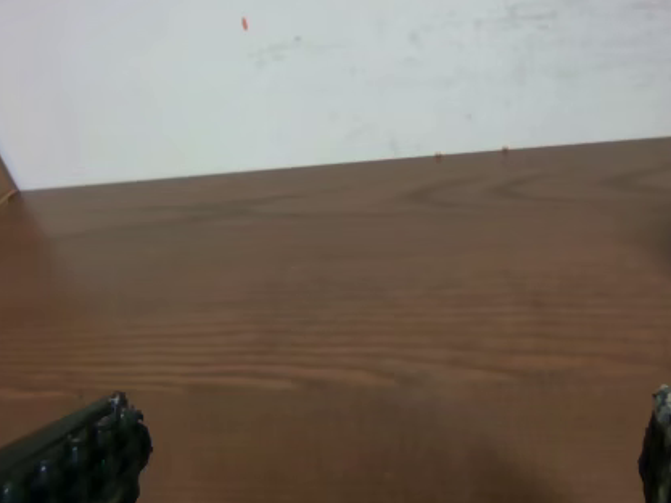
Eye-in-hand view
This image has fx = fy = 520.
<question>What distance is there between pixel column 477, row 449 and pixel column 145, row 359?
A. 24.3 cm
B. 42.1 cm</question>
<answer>A. 24.3 cm</answer>
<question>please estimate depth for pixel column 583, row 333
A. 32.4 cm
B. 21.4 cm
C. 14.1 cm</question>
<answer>A. 32.4 cm</answer>
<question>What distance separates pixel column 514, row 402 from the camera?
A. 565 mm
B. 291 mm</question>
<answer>B. 291 mm</answer>
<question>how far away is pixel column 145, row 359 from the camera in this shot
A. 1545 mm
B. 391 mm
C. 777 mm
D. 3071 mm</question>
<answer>B. 391 mm</answer>
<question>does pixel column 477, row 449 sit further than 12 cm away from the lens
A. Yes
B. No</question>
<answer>A. Yes</answer>
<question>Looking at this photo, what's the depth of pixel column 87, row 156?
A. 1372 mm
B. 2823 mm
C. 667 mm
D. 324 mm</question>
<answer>C. 667 mm</answer>
